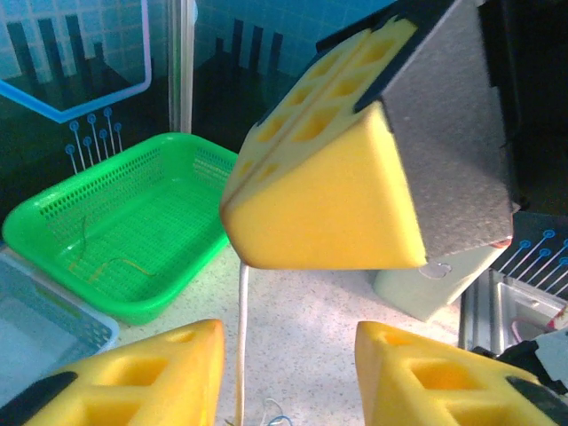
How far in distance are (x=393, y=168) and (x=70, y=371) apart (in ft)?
0.23

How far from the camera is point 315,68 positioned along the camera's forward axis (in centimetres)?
9.9

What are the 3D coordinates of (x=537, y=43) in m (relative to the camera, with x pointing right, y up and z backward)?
(0.057, 0.038, -0.077)

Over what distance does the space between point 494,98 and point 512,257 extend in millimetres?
738

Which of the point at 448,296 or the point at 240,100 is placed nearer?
the point at 448,296

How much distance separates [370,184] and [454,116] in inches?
0.89

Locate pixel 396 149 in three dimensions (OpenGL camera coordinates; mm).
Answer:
(20, 11, -61)

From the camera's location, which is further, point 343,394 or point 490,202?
point 343,394

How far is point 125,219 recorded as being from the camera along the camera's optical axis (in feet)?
2.02

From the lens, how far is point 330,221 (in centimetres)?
6.6

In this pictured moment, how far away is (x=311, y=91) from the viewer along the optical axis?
8.7 cm

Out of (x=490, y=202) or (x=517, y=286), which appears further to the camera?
(x=517, y=286)

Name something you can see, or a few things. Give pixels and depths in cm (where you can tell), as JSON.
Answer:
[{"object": "cream wire", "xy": [241, 337]}, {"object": "thin orange strand", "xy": [134, 265]}, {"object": "green basket", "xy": [90, 182], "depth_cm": 55.3}]

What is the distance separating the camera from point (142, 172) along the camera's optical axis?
65.0 centimetres

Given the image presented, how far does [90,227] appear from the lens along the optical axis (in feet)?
1.90

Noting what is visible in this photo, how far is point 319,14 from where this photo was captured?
0.59m

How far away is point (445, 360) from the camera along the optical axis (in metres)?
0.07

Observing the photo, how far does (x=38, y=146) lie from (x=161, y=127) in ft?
0.97
